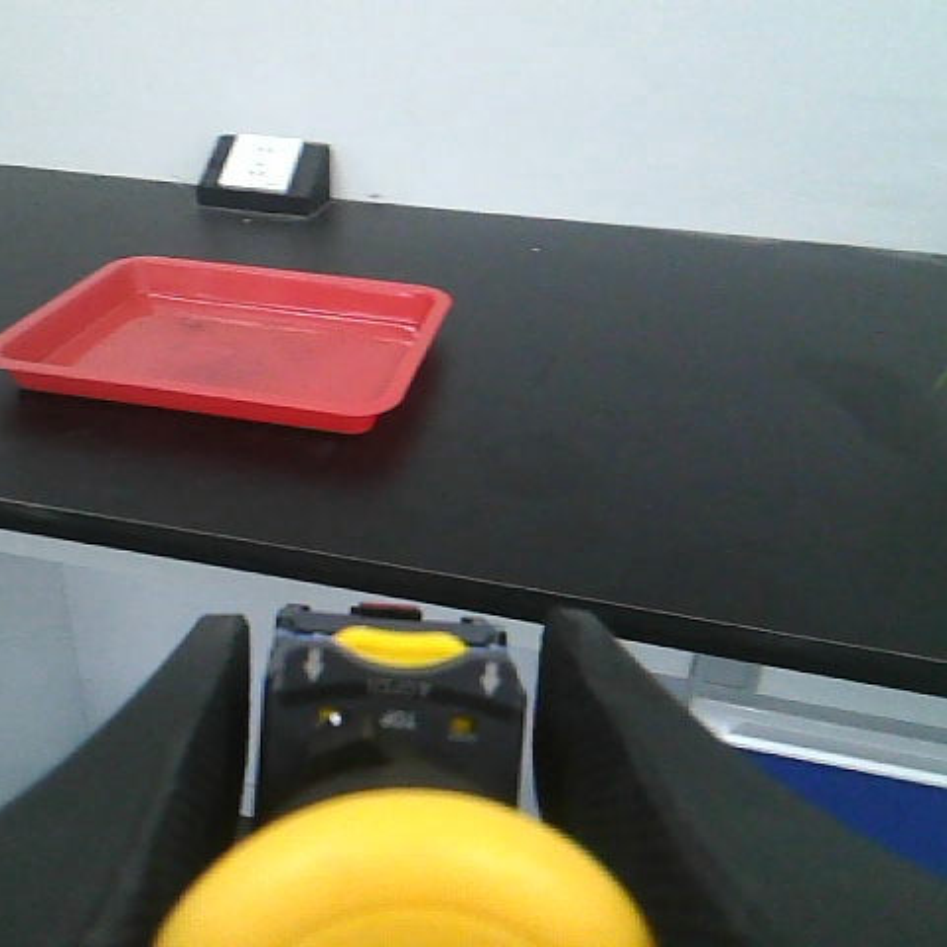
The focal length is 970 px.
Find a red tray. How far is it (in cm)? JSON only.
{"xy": [283, 346], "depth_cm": 84.8}
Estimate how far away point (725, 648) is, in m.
0.55
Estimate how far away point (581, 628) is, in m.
0.10
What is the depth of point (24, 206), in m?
1.19
